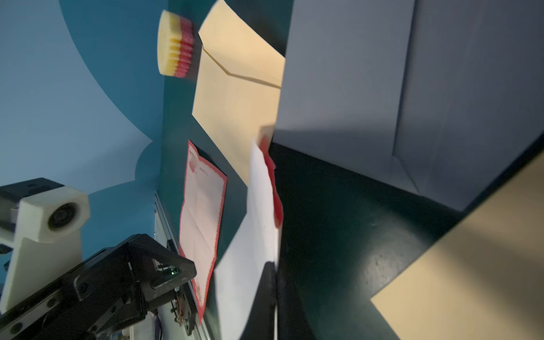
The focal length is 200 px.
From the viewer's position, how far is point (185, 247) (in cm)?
40.6

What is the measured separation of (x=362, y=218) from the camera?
12.5cm

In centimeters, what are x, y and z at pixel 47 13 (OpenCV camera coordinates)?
(-45.6, -29.5, 37.9)

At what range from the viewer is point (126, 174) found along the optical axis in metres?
0.579

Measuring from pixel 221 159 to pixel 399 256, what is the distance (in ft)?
0.719

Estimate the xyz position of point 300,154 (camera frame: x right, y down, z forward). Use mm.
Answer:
(23, -12, 159)

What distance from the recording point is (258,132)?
198 millimetres

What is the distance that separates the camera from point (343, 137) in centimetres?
12.8

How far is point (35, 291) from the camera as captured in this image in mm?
147

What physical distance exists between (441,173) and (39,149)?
28.56 inches

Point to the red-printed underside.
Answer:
[272, 166]

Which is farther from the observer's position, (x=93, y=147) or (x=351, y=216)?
(x=93, y=147)

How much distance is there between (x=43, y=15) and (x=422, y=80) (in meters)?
0.655

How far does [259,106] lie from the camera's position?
194 mm

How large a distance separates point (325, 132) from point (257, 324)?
11.0 centimetres

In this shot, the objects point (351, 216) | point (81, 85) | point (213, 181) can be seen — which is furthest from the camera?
point (81, 85)

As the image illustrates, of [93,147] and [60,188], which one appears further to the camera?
[93,147]

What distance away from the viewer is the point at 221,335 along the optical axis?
29.6 centimetres
